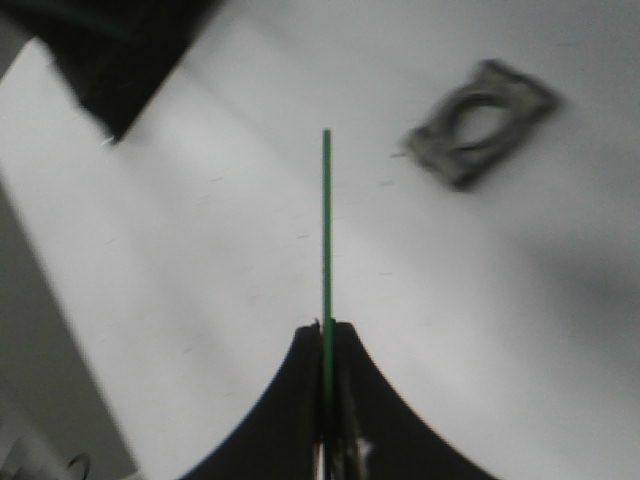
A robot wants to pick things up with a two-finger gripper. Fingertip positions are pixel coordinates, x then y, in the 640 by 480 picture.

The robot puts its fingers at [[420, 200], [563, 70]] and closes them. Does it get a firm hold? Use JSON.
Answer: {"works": true}

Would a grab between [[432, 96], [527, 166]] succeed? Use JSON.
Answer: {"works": true}

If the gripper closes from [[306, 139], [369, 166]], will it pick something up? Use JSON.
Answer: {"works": false, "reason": "slips"}

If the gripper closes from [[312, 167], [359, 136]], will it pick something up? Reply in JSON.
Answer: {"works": true}

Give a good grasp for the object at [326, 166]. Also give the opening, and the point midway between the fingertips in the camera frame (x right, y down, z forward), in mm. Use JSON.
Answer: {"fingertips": [[319, 178], [362, 152]], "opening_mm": 27, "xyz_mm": [12, -32, 254]}

